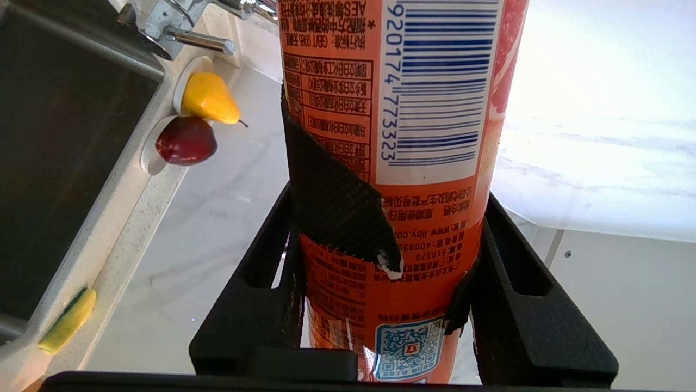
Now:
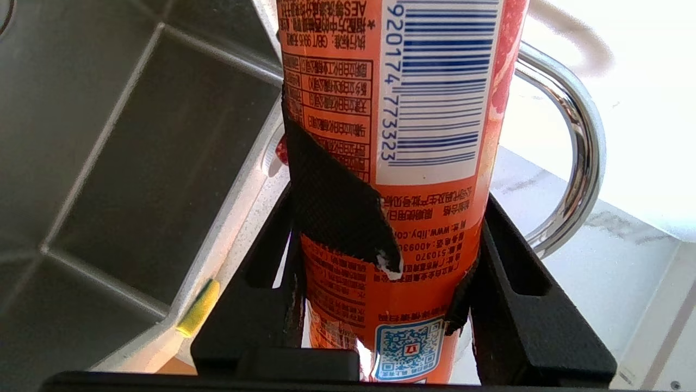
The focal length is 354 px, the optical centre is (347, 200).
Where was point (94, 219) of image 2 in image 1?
out of view
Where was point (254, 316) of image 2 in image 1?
on the gripper
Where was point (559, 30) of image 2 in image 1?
hidden
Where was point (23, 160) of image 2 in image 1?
out of view
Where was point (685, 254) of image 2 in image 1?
[539, 239]
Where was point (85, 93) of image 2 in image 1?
out of view
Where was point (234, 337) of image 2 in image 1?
on the gripper
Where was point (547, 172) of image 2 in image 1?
hidden
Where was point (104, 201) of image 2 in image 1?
out of view
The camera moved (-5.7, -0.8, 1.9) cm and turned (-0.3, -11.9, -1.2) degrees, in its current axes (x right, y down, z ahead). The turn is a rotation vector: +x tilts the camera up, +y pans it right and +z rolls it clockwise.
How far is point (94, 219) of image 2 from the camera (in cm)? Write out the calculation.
Match in image 1: out of view, so can't triangulate
Depth ≈ 50.3 cm
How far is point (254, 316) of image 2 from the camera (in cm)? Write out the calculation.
Match in image 1: it moves with the camera, so can't triangulate
Depth ≈ 7.8 cm
